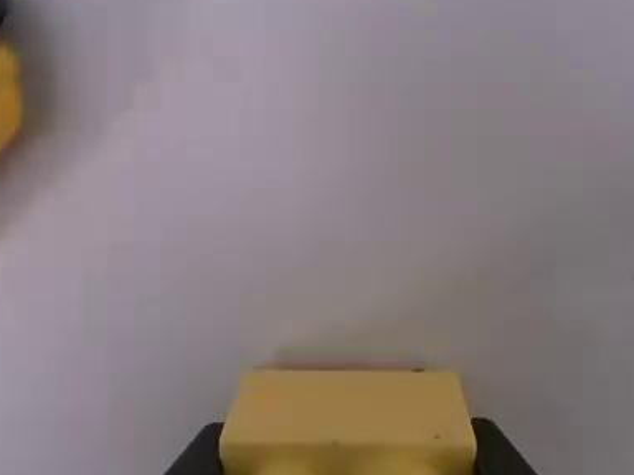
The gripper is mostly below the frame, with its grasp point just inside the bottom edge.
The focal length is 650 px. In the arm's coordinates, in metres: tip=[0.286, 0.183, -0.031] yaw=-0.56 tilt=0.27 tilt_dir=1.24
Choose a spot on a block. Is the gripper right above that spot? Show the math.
Block: pixel (349, 403)
Spot straight below the gripper: (351, 459)
Offset right in the picture: about 0.000 m
Offset up in the picture: about 0.013 m
Picture right, in the arm's axes = (cos(yaw), sin(yaw)) = (cos(-0.56), sin(-0.56)) = (0.847, -0.531)
Picture up, in the arm's axes = (-sin(yaw), cos(yaw)) = (0.531, 0.847)
Move = offset right * picture right + offset up * picture up = 0.000 * (0.847, -0.531) + 0.013 * (0.531, 0.847) = (0.007, 0.011) m
New position = tip + move = (0.286, 0.183) + (0.007, 0.011) = (0.293, 0.194) m
Length of the move = sqrt(0.007^2 + 0.011^2) = 0.013 m
Lined up (within 0.02 m)? 0.013 < 0.02, so yes
